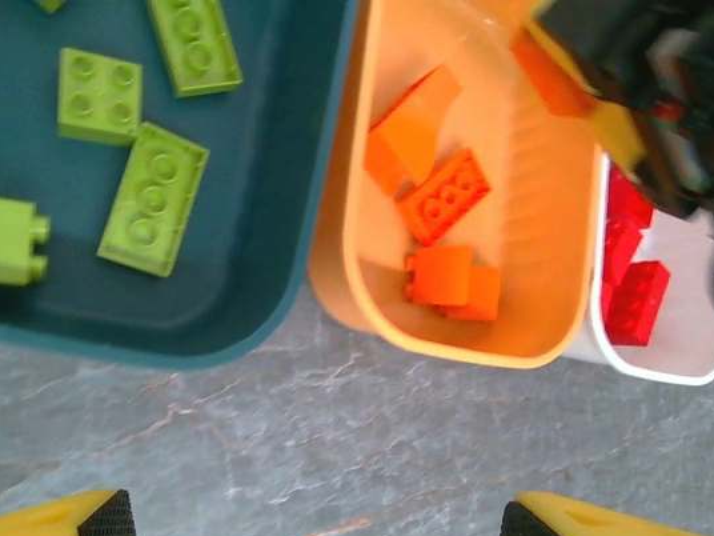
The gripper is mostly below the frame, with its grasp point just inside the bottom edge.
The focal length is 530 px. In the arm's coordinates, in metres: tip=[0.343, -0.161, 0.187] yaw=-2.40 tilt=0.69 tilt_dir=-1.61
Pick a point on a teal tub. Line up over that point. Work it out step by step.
Teal tub: at (91, 340)
Going straight down, the gripper lands at: (135, 403)
Error right in the picture ≈ -0.025 m
Error up in the picture ≈ 0.030 m
Picture right, in the arm's axes = (cos(yaw), sin(yaw)) = (cos(-2.40), sin(-2.40)) = (-0.737, -0.675)
Picture up, in the arm's axes = (-sin(yaw), cos(yaw)) = (0.675, -0.737)
Move = error right × picture right + error up × picture up = -0.025 × (-0.737, -0.675) + 0.030 × (0.675, -0.737) = (0.039, -0.005) m
Goal = tip + move = (0.343, -0.161) + (0.039, -0.005) = (0.382, -0.166) m
Length of the move = √(0.039² + (-0.005)²) = 0.039 m
Lined up to begin with (within 0.02 m)? 0.039 ≥ 0.02, so no
